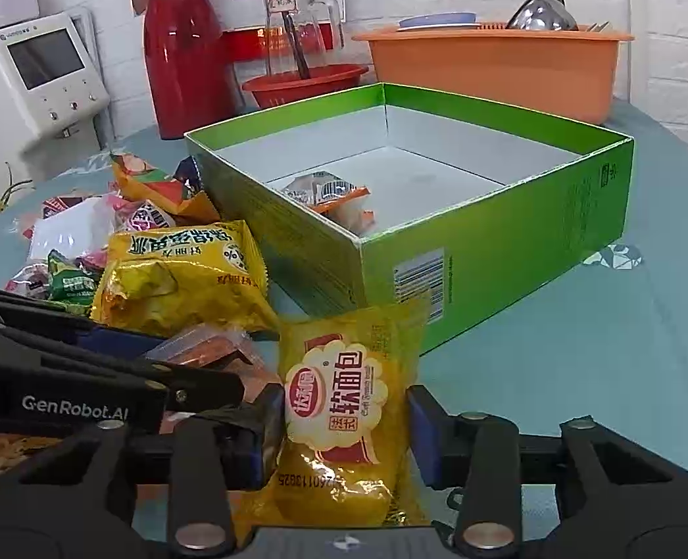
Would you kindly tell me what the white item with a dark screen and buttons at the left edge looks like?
It looks like a white control panel or electronic device with a dark display and a few buttons below it.

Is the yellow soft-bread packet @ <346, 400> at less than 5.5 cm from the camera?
no

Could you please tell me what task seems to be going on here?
Packing snacks into a box

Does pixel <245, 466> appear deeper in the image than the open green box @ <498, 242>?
no

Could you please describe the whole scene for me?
A black gripper holds a yellow packaged snack over a blue-green tabletop, with a pile of other wrapped snacks to the left. An open green box with a white interior sits behind it and has a small wrapped item inside. In the background, an orange tub, a red container and some other household items stand near a white brick wall.

